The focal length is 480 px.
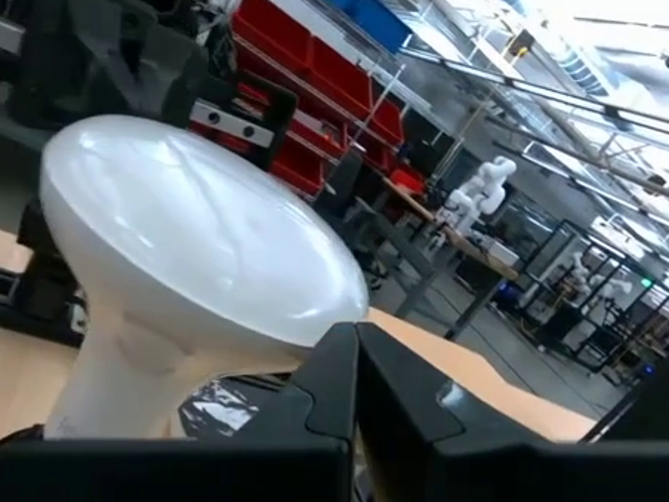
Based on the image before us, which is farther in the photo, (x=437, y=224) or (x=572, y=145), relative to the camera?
(x=572, y=145)

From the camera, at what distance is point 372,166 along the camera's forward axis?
3821 mm

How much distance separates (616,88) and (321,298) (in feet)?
19.550

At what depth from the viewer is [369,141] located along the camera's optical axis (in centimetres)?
367.4

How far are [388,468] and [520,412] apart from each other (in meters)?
1.280

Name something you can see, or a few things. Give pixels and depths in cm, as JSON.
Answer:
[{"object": "dome", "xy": [326, 304], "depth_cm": 12.0}, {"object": "bulb", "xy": [193, 231], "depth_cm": 11.3}]

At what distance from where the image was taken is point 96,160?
11.2cm

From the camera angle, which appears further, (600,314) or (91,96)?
(600,314)

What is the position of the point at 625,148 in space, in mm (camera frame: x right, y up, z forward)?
(3167, 1115, 5396)

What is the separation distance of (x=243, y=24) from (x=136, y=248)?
3.182 metres

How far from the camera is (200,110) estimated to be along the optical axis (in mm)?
253

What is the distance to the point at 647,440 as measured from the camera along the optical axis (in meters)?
1.119

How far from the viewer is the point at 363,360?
8.8cm

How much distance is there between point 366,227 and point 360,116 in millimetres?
1069

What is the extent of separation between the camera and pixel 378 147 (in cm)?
368.5

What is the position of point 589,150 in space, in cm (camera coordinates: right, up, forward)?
(282.3, 111.6, 546.6)

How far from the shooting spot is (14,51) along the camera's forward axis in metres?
0.196
